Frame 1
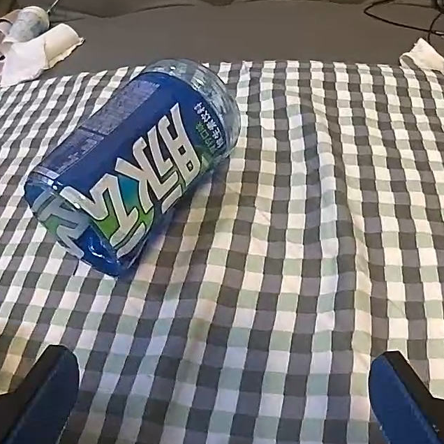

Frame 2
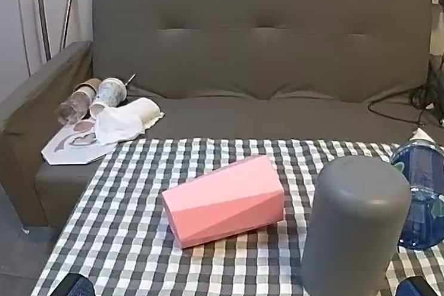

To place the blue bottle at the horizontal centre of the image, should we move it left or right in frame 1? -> right
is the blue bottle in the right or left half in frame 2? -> right
